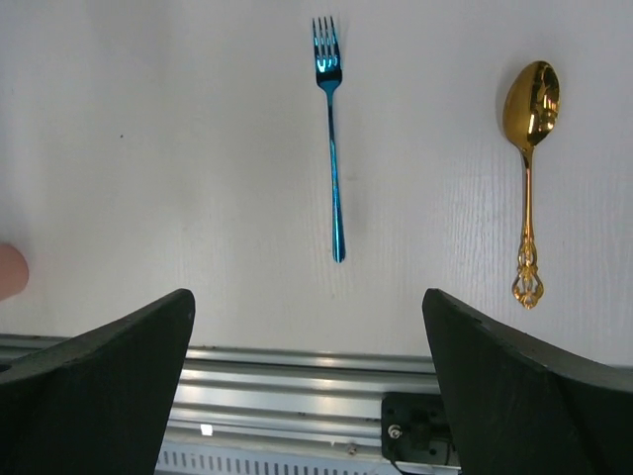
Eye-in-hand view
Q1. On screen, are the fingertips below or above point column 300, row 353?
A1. Above

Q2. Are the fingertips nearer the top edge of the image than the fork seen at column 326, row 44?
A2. Nope

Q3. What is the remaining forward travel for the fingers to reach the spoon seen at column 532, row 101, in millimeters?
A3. Roughly 193 mm

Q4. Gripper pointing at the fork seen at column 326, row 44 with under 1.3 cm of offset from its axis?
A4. Nope

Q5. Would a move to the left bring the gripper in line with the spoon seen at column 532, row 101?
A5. Nope

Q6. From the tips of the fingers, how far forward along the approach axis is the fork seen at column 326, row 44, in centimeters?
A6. Roughly 27.0 cm

